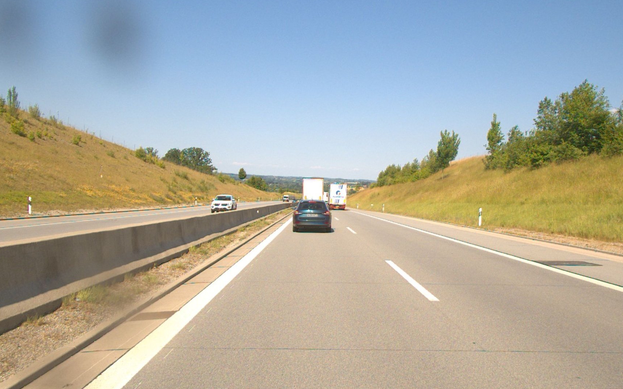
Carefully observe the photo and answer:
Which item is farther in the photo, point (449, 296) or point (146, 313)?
point (449, 296)

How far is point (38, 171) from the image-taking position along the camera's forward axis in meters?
50.6

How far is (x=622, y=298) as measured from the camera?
367 inches

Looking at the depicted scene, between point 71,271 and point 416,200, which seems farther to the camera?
point 416,200

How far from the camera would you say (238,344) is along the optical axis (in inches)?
245

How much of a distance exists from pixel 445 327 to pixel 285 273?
5343 millimetres

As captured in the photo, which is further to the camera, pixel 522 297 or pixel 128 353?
pixel 522 297

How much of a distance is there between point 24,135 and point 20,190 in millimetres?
25210

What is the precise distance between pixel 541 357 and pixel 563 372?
46 centimetres

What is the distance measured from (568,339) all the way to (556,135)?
153 ft

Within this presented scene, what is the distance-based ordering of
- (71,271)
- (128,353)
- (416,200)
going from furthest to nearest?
(416,200) → (71,271) → (128,353)

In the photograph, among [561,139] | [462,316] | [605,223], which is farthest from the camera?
[561,139]

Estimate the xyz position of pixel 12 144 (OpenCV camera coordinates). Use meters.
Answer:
(-28.01, -4.43, 55.95)

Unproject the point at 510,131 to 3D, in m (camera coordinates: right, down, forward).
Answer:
(23.96, -7.20, 69.99)

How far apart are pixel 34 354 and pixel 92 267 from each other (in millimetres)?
3490

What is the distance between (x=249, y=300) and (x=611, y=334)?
16.0 feet

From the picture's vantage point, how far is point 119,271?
10.1 m

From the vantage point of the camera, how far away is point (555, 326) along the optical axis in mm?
7213

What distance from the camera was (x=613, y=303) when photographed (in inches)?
347

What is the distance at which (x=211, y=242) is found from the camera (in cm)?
1876

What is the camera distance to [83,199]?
50131mm

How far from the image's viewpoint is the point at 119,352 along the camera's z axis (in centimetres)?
596

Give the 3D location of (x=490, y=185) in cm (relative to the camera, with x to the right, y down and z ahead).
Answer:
(1573, -73, 5122)
